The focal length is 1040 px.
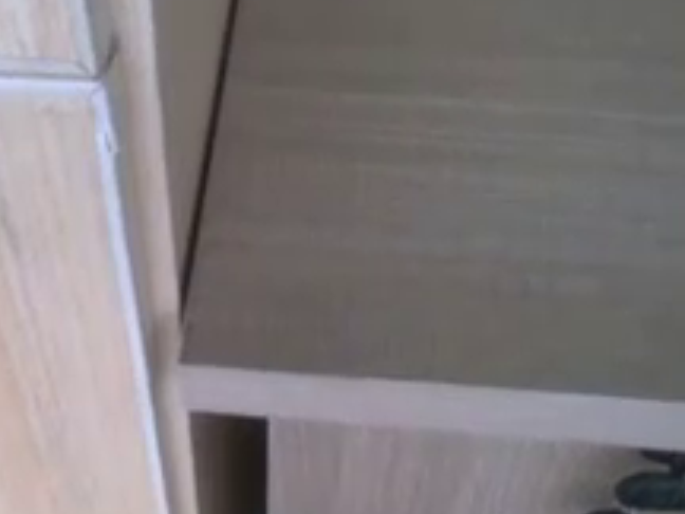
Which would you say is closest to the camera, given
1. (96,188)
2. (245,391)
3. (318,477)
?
(96,188)

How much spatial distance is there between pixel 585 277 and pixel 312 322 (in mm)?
97

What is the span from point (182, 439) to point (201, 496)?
7.0 centimetres

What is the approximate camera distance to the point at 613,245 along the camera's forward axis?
38.6 centimetres

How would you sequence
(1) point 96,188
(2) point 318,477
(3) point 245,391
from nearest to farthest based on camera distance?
1. (1) point 96,188
2. (3) point 245,391
3. (2) point 318,477

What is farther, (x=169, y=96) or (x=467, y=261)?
(x=467, y=261)

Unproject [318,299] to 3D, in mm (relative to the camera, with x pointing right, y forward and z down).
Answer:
(-9, 360, 15)

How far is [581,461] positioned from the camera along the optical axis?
39.3 cm

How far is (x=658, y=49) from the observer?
17.93 inches

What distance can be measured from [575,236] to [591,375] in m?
0.059

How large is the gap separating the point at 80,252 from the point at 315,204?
0.356 ft

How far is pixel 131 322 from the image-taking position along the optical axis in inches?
12.90

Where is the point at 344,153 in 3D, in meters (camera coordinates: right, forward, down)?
(-0.001, 0.403, -0.038)

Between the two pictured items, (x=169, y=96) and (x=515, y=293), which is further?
(x=515, y=293)

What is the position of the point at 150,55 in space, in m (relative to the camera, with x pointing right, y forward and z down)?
(-0.050, 0.272, -0.051)

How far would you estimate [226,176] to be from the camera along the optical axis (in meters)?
0.391

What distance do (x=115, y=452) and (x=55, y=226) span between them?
133mm

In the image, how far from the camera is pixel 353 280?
0.366 metres

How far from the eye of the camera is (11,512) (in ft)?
1.457

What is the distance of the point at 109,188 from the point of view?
0.926 ft

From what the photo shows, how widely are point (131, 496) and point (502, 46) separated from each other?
24.2 cm

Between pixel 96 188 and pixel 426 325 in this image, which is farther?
pixel 426 325

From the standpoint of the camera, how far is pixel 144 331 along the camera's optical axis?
1.097ft
